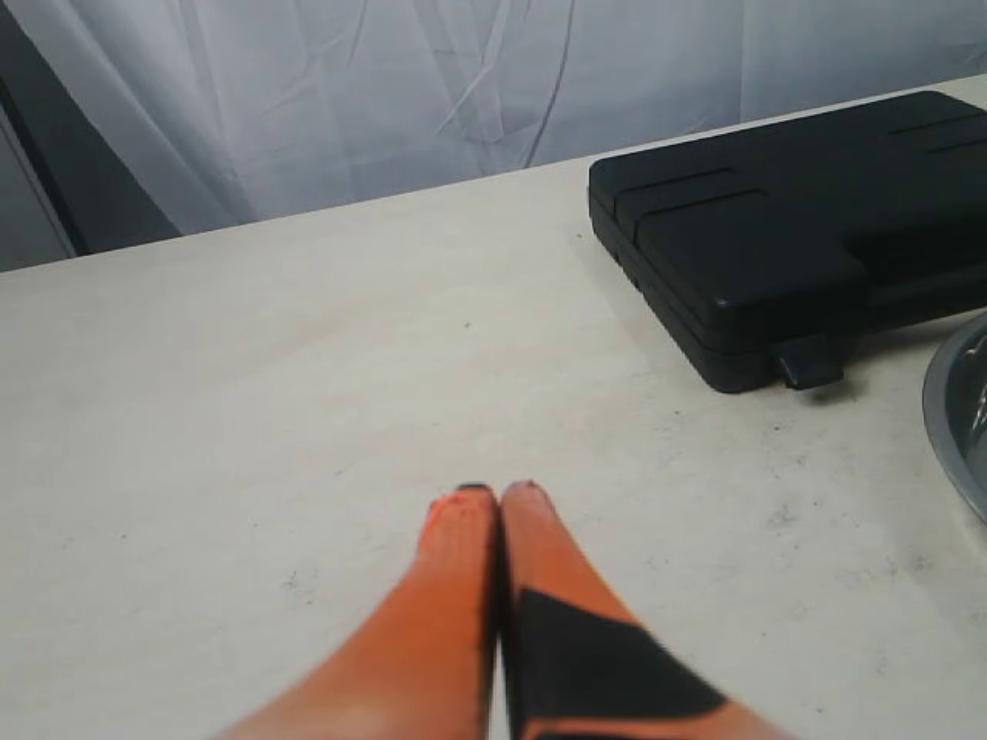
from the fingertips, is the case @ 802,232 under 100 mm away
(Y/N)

N

